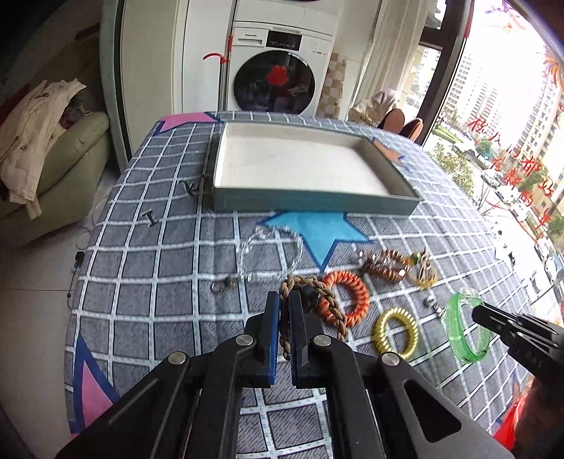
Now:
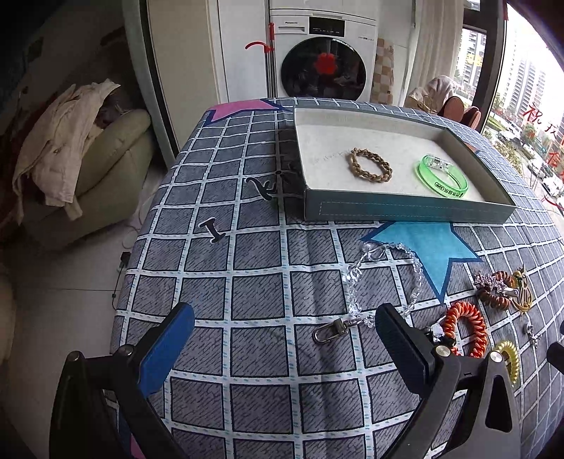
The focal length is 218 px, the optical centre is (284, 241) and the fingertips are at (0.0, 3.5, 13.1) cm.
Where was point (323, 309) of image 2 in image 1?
[219, 270]
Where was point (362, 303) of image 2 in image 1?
[249, 266]
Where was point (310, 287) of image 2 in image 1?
[211, 255]
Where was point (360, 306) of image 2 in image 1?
[247, 268]
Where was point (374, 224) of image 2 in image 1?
[270, 213]
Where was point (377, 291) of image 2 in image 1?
[262, 260]
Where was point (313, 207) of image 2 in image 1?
[220, 201]
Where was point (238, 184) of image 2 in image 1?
[172, 185]
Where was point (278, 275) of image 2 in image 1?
[191, 247]
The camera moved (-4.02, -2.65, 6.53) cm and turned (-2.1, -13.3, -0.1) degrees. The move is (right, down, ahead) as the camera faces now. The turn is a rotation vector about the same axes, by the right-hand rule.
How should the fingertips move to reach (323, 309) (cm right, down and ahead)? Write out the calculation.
Match in image 1: (219, 270)
Lens distortion: too large to triangulate
Depth ≈ 14.1 cm
Right of the camera ≈ 2.7 cm
Down from the camera ≈ 4.6 cm
From the fingertips = (right, down, depth) - fingertips = (2.7, 4.6, 14.1) - (0.0, 3.5, 13.1) = (2.7, 1.1, 1.0) cm
Is that point where the fingertips would close? maybe
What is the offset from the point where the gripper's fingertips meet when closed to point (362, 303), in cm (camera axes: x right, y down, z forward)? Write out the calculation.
Match in image 1: (249, 266)
Lens distortion: too large to triangulate
Depth ≈ 14.2 cm
Right of the camera ≈ 5.5 cm
Down from the camera ≈ 4.3 cm
From the fingertips = (right, down, depth) - fingertips = (5.5, 4.3, 14.2) - (0.0, 3.5, 13.1) = (5.5, 0.8, 1.1) cm
Is that point where the fingertips would close? no
